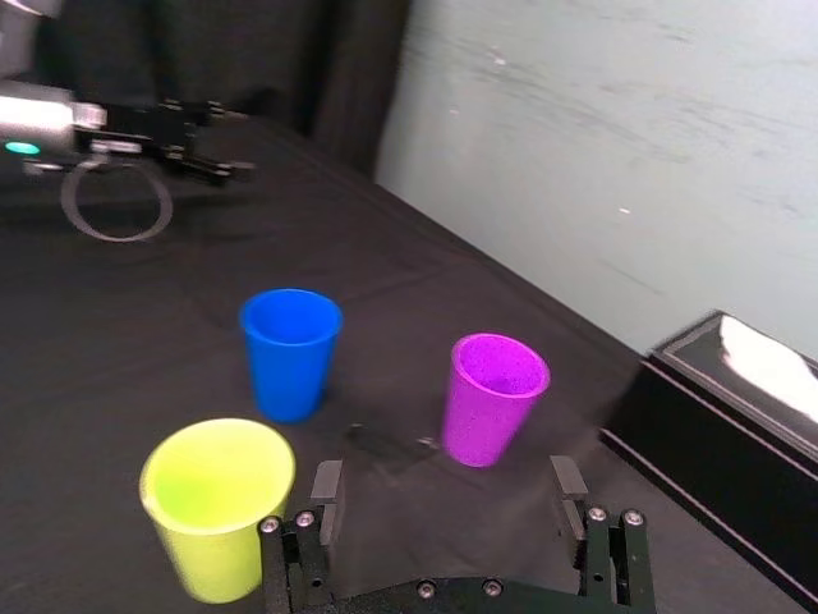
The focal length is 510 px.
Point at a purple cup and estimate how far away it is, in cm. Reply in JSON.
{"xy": [492, 397], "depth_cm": 31.4}
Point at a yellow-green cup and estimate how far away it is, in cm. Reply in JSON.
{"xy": [219, 505], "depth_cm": 27.4}
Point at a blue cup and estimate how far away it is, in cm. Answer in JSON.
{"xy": [290, 352], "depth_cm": 31.6}
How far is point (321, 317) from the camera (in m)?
0.365
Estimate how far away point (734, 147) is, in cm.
63.0
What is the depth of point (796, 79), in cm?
56.9
